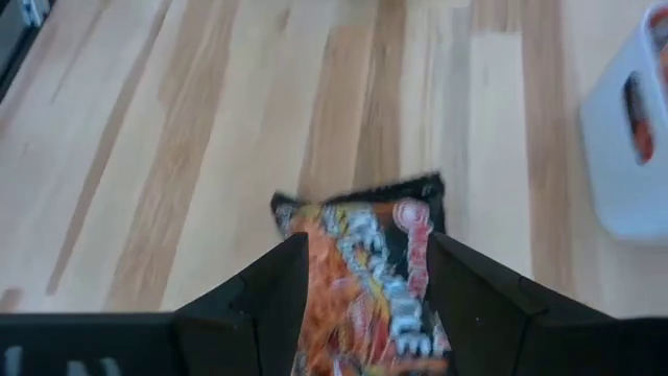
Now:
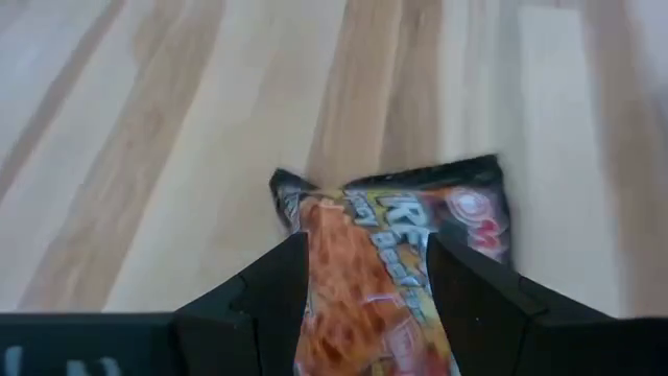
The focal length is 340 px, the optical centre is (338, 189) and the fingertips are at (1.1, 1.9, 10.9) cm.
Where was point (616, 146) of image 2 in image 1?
[541, 155]
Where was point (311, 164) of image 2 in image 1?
[301, 186]
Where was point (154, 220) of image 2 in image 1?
[190, 235]
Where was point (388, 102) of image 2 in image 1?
[360, 130]
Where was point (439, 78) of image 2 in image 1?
[401, 105]
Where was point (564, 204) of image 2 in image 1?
[493, 208]
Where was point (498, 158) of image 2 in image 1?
[440, 173]
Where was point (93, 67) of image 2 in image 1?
[132, 116]
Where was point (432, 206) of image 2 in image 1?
[381, 216]
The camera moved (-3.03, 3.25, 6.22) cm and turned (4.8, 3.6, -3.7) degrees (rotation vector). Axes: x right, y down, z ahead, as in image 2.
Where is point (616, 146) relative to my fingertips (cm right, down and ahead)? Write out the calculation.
In image 1: (541, 155)
Lens distortion: small
With the camera's turn undone = (541, 155) rotated by (-4.8, -3.6, 3.7) degrees = (513, 196)
Parallax in x = 513 − 616 = -103 px
Pixels from centre = 513 − 338 = 175 px
Depth = (focal length × move right − pixels from centre × move ahead) / parallax = (340 × (-3.03) − 175 × 6.22) / (-103) = (-1030.2 − 1088.5) / (-103) = -2118.7 / (-103) = 20.6 cm
Right of the camera ≈ 17.1 cm
Down from the camera ≈ -2.6 cm
From the fingertips = (right, down, depth) − fingertips = (17.1, -2.6, 20.6) − (1.1, 1.9, 10.9) = (16.0, -4.5, 9.7) cm
Between the fingers? no
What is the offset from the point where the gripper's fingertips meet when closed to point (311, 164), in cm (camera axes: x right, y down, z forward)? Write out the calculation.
In image 1: (301, 186)
Lens distortion: small
With the camera's turn undone = (301, 186) rotated by (-4.8, -3.6, 3.7) degrees = (278, 212)
Parallax in y = 212 − 164 = 48 px
Pixels from centre = 212 − 189 = 23 px
Depth = (focal length × move down − pixels from centre × move ahead) / parallax = (340 × 3.25 − 23 × 6.22) / 48 = (1105 − 143.06) / 48 = 961.94 / 48 = 20.0 cm
Right of the camera = (x − centre x) × depth / focal length = (311 − 338) × 20.0 / 340 = -1.6 cm
Down from the camera = (y − centre y) × depth / focal length = (164 − 189) × 20.0 / 340 = -1.5 cm
From the fingertips = (right, down, depth) − fingertips = (-1.6, -1.5, 20.0) − (1.1, 1.9, 10.9) = (-2.7, -3.4, 9.1) cm
Between the fingers? no
